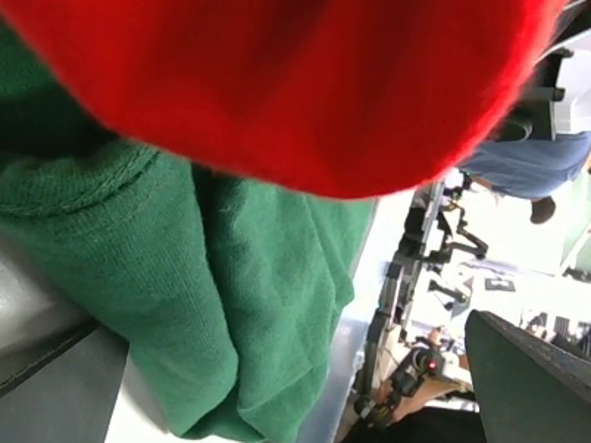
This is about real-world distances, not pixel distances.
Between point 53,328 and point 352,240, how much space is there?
0.147 metres

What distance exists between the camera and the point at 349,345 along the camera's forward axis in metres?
0.738

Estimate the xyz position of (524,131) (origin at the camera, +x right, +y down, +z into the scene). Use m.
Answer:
(0.220, -0.086, 0.556)

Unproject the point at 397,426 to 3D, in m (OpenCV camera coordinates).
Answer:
(0.189, 0.377, 1.039)

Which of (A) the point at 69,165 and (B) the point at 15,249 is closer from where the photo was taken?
(A) the point at 69,165

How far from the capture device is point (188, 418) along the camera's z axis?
18.9 centimetres

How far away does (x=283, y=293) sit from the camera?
0.158 metres

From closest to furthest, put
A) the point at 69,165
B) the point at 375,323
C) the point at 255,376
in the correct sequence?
the point at 69,165 → the point at 255,376 → the point at 375,323

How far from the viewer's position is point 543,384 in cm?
10.1

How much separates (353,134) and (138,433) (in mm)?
170

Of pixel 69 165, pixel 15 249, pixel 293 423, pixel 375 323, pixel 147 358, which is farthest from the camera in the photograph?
pixel 375 323

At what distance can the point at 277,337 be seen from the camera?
0.162 metres

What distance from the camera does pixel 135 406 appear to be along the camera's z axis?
0.593 feet

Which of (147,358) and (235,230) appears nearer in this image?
(235,230)

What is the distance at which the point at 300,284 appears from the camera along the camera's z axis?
6.65 inches

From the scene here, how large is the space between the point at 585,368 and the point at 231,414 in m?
0.134

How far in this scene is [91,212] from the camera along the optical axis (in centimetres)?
8.3

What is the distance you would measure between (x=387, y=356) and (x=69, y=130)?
1.151m

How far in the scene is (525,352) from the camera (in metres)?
0.111

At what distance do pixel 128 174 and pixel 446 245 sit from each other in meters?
3.228

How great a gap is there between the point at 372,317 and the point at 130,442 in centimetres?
82.1

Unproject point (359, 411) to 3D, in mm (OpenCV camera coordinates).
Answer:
(124, 367, 1093)

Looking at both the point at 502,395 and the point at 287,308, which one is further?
the point at 287,308
